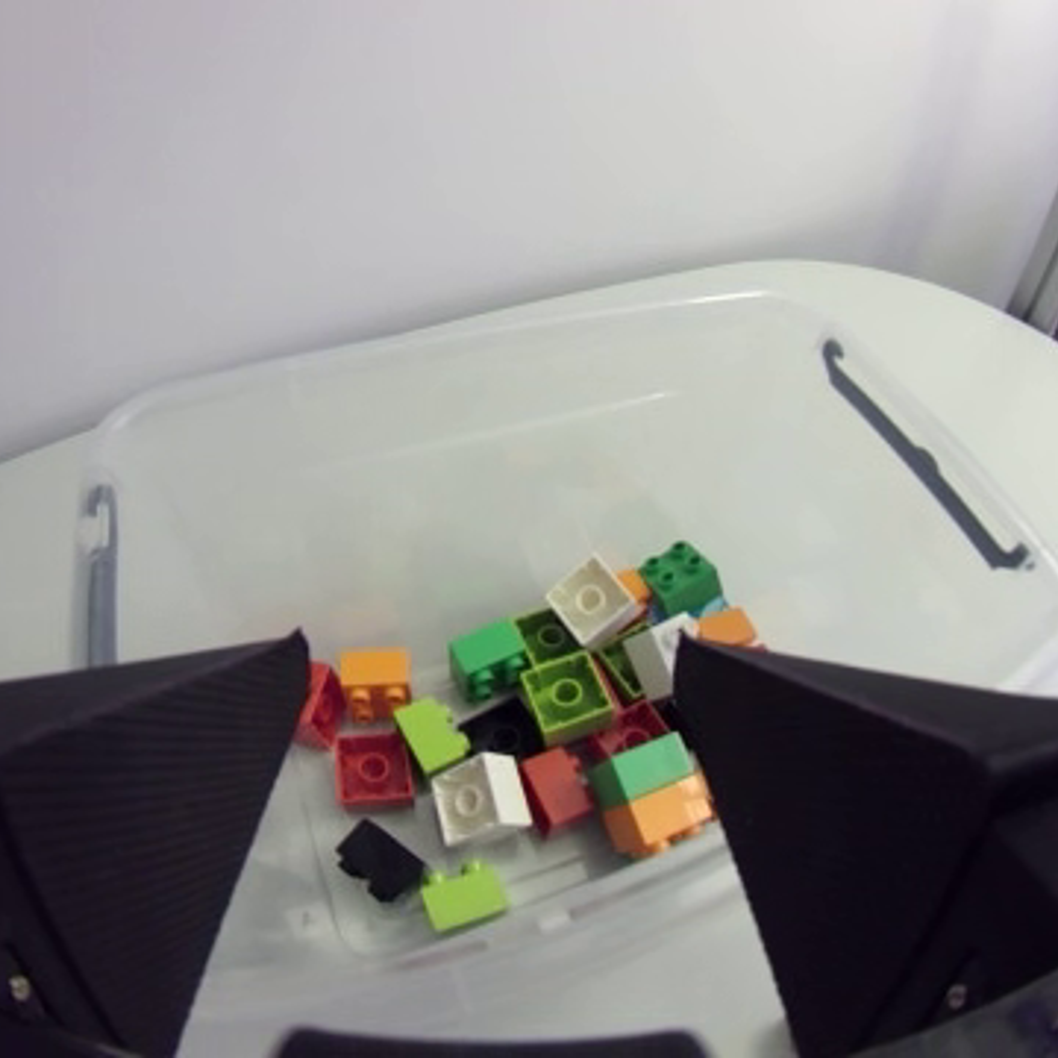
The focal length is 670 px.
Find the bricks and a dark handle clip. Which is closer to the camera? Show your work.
Bricks: at (562, 706), depth ≈ 26.7 cm
Dark handle clip: at (921, 454), depth ≈ 21.2 cm
Comparison: 21.2 < 26.7
Answer: dark handle clip
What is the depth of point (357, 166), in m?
0.43
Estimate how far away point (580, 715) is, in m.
0.27
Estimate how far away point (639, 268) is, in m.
0.62
